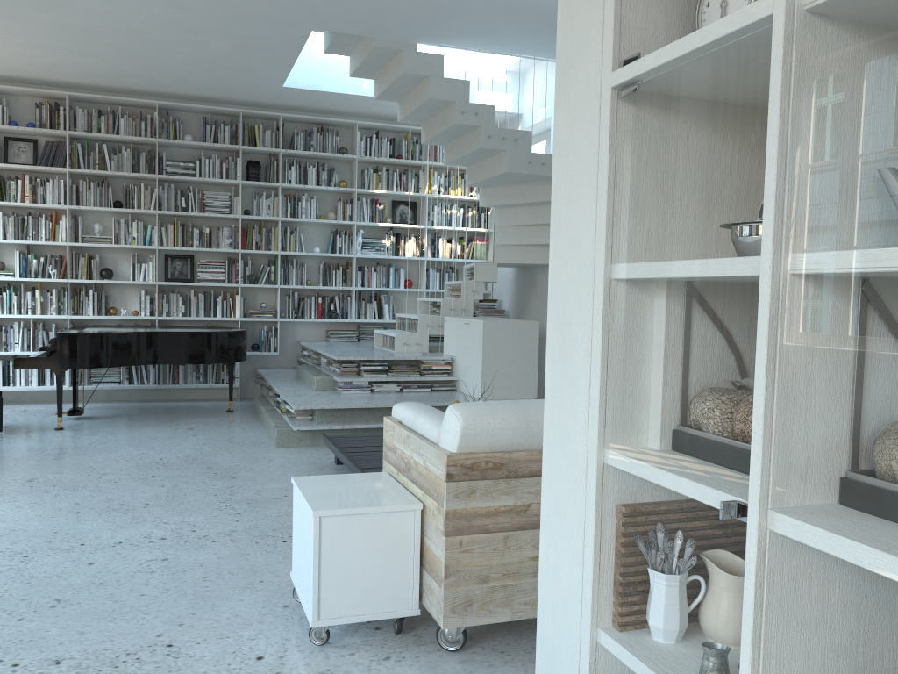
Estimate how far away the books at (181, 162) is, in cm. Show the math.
Edge pixels: (165, 162), (194, 162)
Actual span ≈ 30.9 cm
Span in the image = 194 − 165 = 29 px
Focal length ≈ 780 px
Distance from the camera = focal length × actual span / span in the image = 780 × 30.9 / 29 = 831.1 cm
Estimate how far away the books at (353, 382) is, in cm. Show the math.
Edge pixels: (338, 380), (368, 382)
Actual span ≈ 26.6 cm
Span in the image = √((368 − 338)² + (382 − 380)²) = 30 px
Distance from the camera = focal length × actual span / span in the image = 780 × 26.6 / 30 = 691.6 cm
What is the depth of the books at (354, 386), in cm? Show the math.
Edge pixels: (334, 386), (370, 386)
Actual span ≈ 31.3 cm
Span in the image = 370 − 334 = 36 px
Distance from the camera = focal length × actual span / span in the image = 780 × 31.3 / 36 = 678.2 cm
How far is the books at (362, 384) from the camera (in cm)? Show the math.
Edge pixels: (340, 384), (368, 384)
Actual span ≈ 24.0 cm
Span in the image = 368 − 340 = 28 px
Distance from the camera = focal length × actual span / span in the image = 780 × 24.0 / 28 = 668.6 cm
